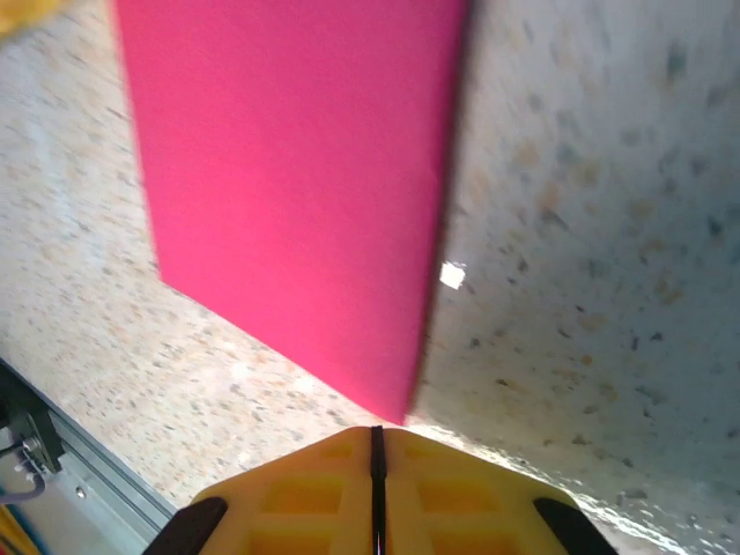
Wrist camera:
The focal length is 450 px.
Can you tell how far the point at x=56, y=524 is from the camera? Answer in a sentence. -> From the lens, the point at x=56, y=524 is about 470 mm away.
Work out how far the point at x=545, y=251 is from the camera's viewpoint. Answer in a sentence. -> From the lens, the point at x=545, y=251 is about 71 mm away.
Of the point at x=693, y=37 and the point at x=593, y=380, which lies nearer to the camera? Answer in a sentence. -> Looking at the point at x=693, y=37 and the point at x=593, y=380, what sits nearer the lens is the point at x=693, y=37.
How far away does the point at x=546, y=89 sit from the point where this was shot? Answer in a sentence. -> From where the picture was taken, the point at x=546, y=89 is about 63 mm away.
